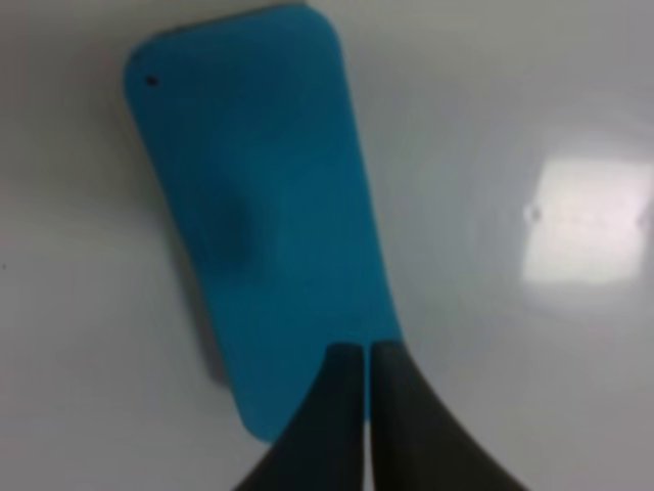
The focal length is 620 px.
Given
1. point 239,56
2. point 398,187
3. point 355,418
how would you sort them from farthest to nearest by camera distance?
point 398,187 → point 239,56 → point 355,418

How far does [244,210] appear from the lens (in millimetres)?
147

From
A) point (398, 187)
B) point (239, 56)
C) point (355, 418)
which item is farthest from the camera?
point (398, 187)

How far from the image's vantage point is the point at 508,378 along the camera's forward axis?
0.19 m

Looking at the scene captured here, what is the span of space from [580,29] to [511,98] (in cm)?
2.4

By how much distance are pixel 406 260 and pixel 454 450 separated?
0.09 metres

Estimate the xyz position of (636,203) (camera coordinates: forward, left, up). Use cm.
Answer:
(18.0, -8.7, 1.3)

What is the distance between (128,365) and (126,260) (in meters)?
0.03

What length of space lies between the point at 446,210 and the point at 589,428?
94 millimetres

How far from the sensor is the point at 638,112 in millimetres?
169

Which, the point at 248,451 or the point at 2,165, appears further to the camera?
the point at 248,451

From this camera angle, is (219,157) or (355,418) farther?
(219,157)

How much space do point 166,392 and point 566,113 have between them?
132 millimetres

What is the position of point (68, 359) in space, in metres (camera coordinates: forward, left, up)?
(0.164, 0.069, -0.029)

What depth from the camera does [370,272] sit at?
0.16 m

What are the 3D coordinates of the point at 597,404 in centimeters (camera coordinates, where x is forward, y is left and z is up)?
(19.7, -8.3, -4.9)

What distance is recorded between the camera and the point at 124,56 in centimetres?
14.5

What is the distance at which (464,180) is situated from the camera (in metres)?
0.17

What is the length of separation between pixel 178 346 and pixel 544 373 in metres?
0.11

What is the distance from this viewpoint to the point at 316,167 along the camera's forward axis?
147mm

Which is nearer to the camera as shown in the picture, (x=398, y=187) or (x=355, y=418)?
(x=355, y=418)

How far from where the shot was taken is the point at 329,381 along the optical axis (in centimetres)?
10.3

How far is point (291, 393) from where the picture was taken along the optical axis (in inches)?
6.55
